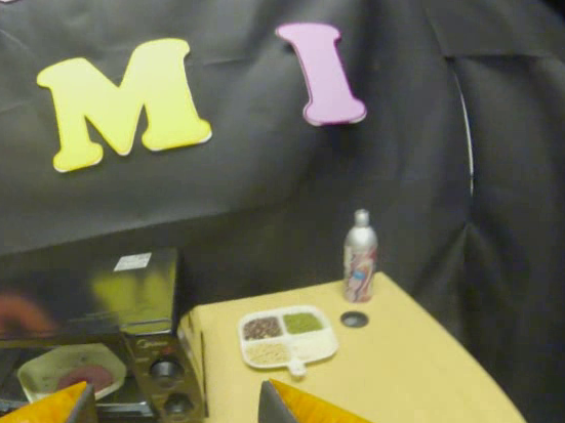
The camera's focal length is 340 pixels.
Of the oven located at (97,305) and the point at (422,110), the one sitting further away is the point at (422,110).
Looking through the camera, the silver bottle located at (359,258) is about 0.605m away.
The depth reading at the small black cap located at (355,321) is 0.575m.
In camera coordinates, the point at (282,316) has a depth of 0.585m.
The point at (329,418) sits 0.100m from the camera.
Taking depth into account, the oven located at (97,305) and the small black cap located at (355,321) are 0.450m apart.
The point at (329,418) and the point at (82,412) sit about 0.102m from each other.
